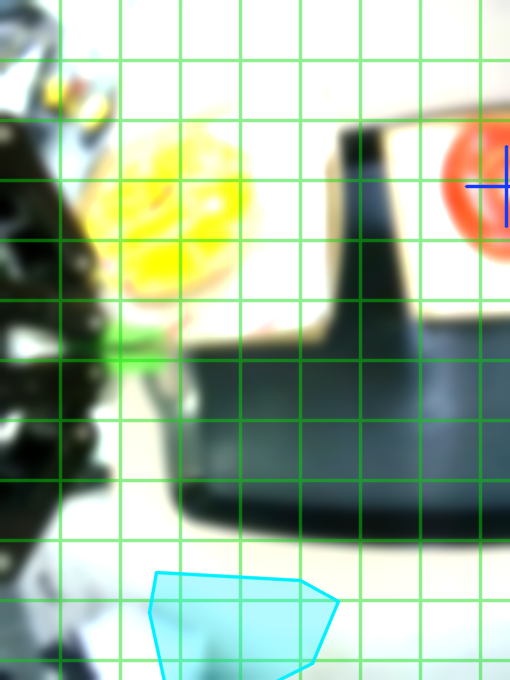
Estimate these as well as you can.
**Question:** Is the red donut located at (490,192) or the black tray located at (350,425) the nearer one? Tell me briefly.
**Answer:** The red donut is nearer the lens.

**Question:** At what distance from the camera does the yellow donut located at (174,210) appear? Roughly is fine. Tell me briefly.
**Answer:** I'd estimate 144 millimetres.

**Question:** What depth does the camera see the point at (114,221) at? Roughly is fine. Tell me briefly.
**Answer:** Approximately 162 millimetres.

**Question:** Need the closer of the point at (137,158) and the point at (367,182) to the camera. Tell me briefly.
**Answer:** Going with the point at (137,158).

